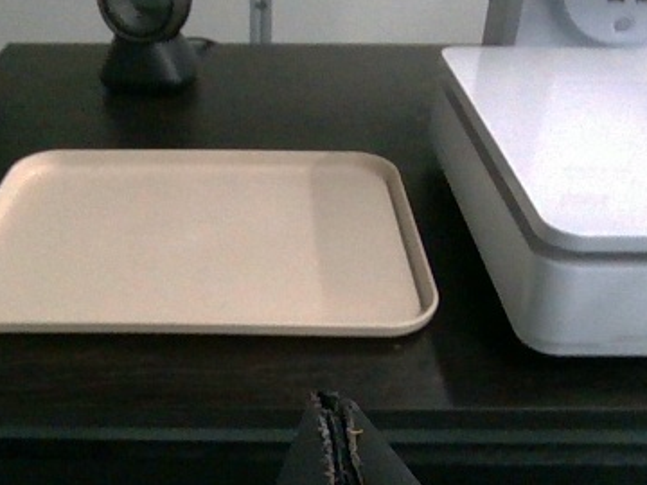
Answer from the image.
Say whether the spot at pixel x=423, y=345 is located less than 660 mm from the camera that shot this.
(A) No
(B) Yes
B

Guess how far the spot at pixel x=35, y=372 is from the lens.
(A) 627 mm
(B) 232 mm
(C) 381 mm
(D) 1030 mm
C

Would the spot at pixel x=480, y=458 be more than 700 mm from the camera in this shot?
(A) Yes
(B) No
B

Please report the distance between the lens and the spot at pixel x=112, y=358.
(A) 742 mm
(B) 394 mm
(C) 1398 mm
B

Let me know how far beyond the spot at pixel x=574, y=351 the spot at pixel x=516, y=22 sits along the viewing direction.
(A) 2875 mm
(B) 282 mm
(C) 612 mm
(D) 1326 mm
B

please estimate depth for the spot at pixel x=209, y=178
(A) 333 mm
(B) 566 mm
B

